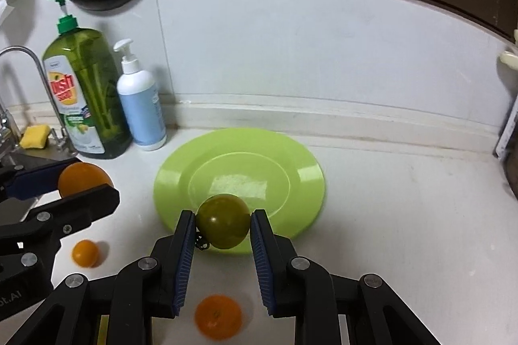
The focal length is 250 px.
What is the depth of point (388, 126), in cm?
35.9
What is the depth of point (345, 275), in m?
0.21
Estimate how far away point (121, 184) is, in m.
0.35
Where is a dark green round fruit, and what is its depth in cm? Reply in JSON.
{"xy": [224, 226], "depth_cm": 11.5}
